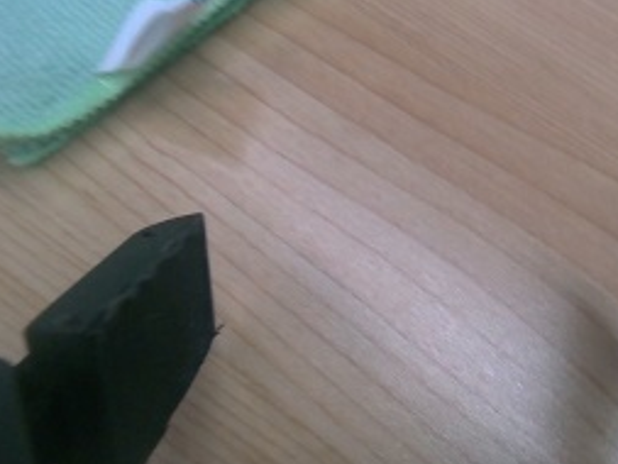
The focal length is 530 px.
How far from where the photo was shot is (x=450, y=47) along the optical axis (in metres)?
0.14

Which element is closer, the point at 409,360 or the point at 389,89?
the point at 409,360

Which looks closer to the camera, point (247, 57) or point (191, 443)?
point (191, 443)

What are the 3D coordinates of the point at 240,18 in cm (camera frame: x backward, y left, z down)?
(-14.8, 1.8, -5.9)

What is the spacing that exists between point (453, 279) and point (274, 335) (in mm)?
39

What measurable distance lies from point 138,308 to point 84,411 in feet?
0.04

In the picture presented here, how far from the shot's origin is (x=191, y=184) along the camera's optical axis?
0.13 metres

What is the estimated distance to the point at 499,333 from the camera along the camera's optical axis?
4.20 inches

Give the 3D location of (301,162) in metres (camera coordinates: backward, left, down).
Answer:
(-0.127, 0.001, -0.017)

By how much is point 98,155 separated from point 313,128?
5.2 centimetres

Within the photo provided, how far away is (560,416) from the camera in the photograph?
99 millimetres

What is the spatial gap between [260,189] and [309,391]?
4.7 cm

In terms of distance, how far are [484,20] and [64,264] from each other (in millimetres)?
121

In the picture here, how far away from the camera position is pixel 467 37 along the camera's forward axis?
138mm

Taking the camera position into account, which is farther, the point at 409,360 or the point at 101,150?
the point at 101,150

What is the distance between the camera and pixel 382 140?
0.13 metres

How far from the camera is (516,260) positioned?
112 mm

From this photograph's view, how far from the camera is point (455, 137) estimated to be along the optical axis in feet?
0.41

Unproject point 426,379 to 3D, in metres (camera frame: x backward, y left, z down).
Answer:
(-0.105, -0.024, 0.029)

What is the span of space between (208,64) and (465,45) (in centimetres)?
6.8

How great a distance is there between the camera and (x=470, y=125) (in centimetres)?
12.7
